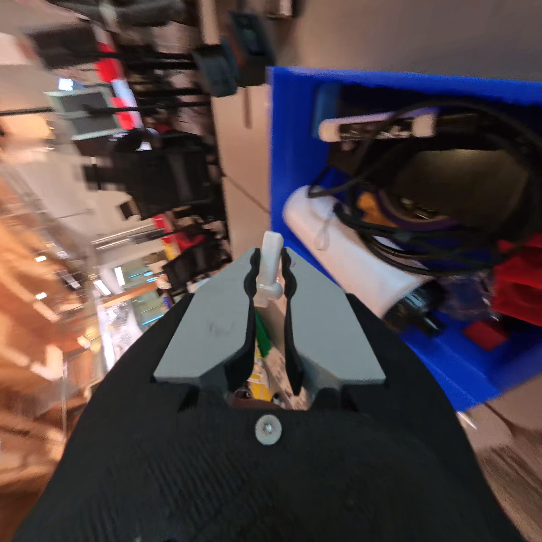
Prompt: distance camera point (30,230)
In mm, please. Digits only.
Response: 4606

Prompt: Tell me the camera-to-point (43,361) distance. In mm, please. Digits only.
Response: 3850

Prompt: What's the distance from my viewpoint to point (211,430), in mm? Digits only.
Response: 50

